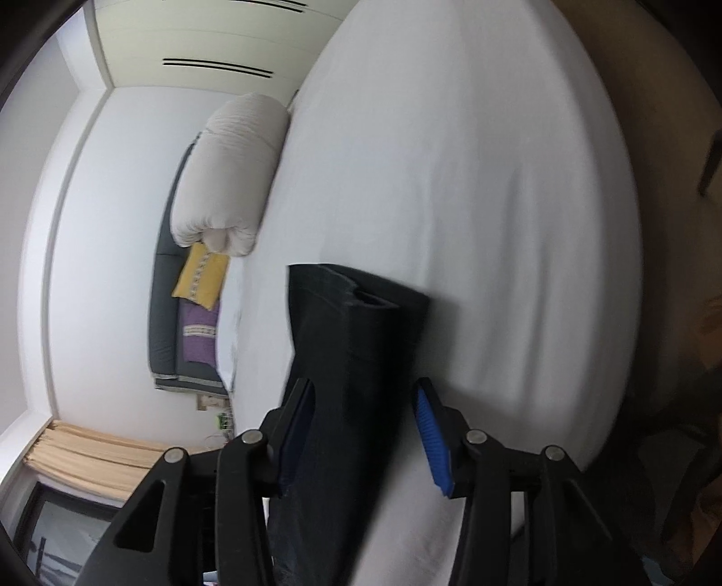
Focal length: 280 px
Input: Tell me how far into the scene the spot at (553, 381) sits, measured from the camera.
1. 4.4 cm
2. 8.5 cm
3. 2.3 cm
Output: 2. 8.5 cm
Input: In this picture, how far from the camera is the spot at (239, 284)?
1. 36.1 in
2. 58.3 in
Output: 2. 58.3 in
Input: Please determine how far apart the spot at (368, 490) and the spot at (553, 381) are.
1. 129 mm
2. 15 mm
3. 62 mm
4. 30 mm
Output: 1. 129 mm
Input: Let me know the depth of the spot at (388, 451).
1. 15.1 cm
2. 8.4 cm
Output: 1. 15.1 cm
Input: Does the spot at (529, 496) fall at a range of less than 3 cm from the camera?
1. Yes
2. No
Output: 2. No
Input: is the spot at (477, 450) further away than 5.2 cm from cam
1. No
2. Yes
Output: 2. Yes
